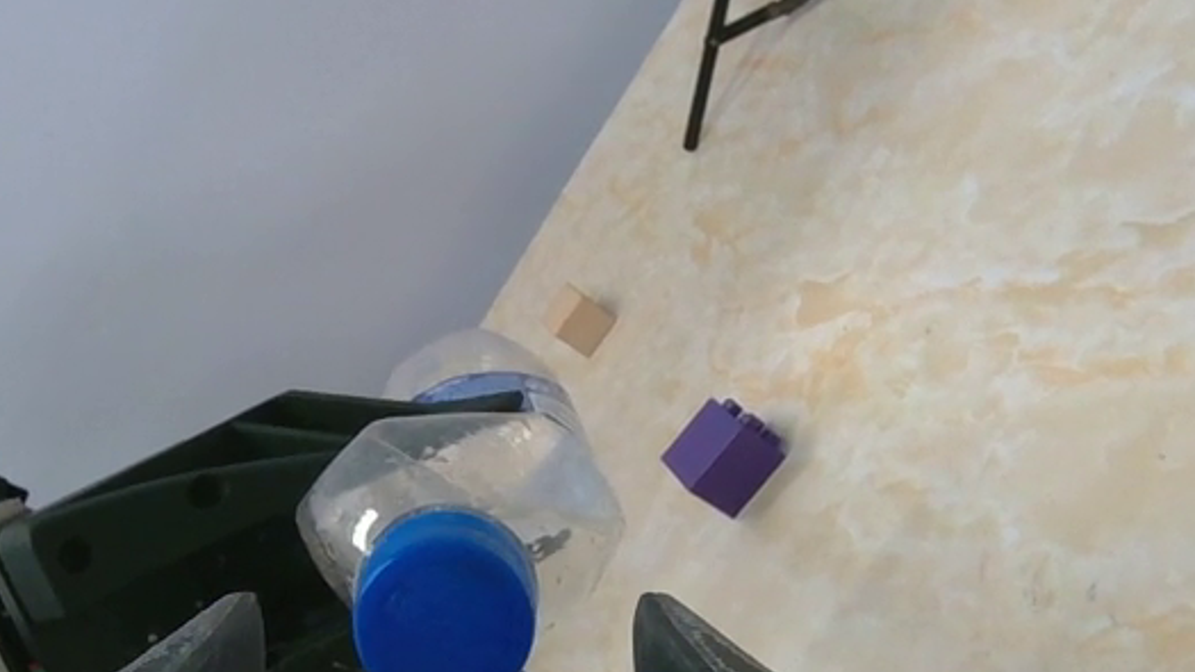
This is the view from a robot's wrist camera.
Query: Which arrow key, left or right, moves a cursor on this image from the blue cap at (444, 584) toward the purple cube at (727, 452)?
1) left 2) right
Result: 2)
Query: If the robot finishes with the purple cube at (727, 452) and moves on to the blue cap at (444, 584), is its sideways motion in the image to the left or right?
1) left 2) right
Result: 1)
